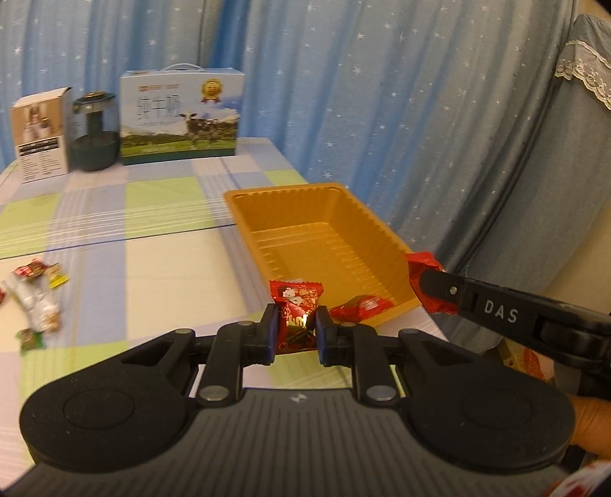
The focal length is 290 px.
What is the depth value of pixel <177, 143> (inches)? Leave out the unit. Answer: 22.3
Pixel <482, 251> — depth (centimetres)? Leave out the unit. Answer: 109.7
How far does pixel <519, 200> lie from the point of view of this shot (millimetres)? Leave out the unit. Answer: 879
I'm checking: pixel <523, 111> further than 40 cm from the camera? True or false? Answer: true
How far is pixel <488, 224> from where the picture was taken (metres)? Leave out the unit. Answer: 1.099
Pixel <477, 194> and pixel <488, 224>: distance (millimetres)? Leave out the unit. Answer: 152
